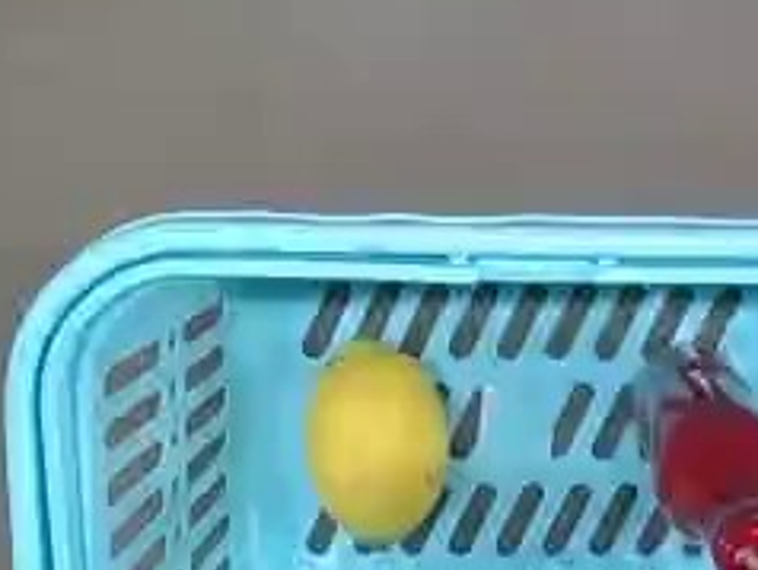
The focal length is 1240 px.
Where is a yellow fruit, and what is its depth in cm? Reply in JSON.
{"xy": [377, 412], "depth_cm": 50.3}
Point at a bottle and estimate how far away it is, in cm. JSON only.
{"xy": [718, 460], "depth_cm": 43.4}
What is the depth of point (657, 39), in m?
0.54
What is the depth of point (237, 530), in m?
0.55
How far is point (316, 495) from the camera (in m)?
0.56
